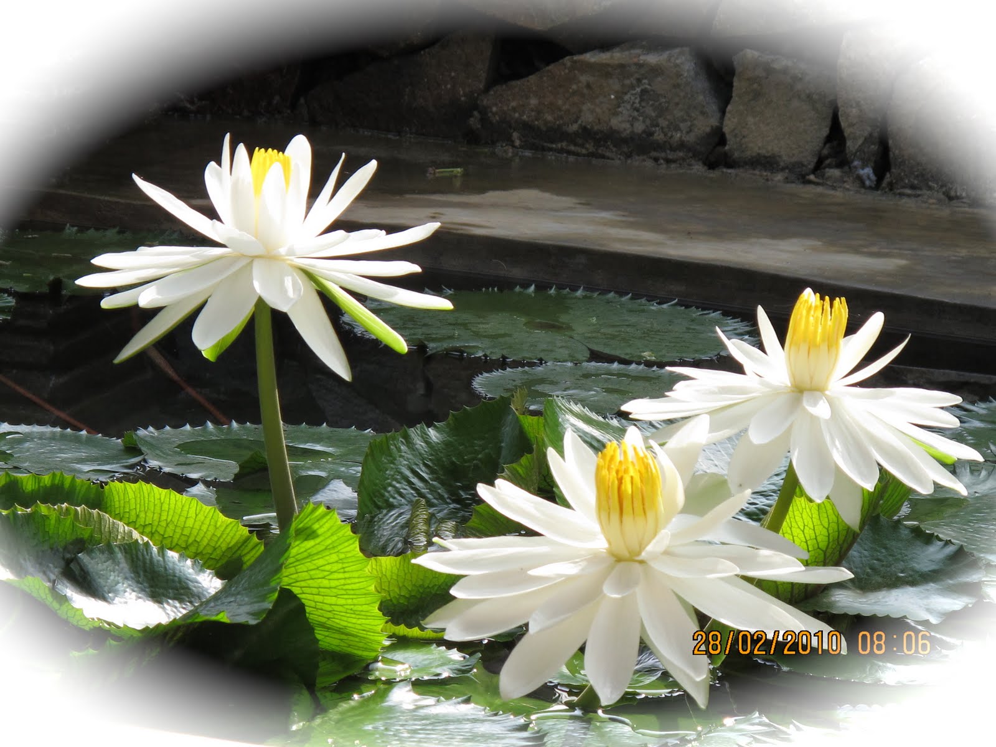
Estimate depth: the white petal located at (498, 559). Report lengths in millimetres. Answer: 603
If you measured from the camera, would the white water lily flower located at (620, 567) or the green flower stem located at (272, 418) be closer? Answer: white water lily flower
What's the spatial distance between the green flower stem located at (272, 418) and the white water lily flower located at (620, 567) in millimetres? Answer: 217
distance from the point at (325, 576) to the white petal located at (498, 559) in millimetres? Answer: 146
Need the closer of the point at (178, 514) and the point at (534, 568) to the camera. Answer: point at (534, 568)
